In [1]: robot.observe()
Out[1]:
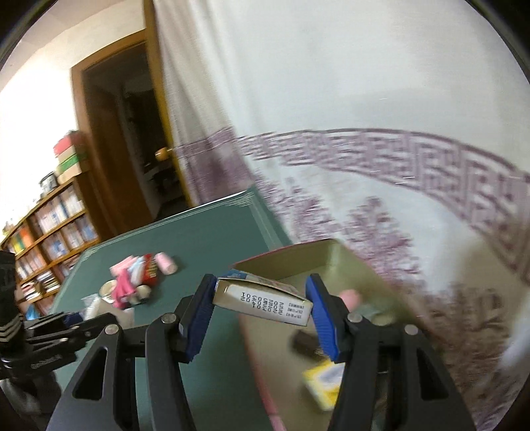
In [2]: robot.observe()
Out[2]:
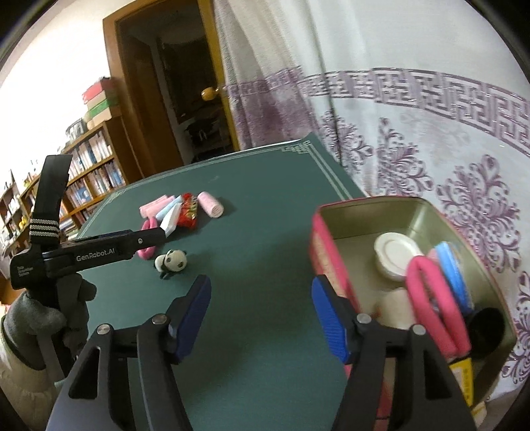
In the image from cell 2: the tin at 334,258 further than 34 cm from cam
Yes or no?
no
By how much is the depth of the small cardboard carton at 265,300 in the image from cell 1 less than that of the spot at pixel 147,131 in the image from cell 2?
128.5 cm
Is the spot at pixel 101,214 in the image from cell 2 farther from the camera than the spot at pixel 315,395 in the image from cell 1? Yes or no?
yes
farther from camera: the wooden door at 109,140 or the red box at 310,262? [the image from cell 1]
the wooden door
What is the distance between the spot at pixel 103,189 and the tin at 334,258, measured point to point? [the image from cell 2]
roughly 176.5 cm
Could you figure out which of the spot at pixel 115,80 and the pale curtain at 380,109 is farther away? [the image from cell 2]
the spot at pixel 115,80
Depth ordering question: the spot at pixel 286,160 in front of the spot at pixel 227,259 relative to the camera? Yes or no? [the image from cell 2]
no
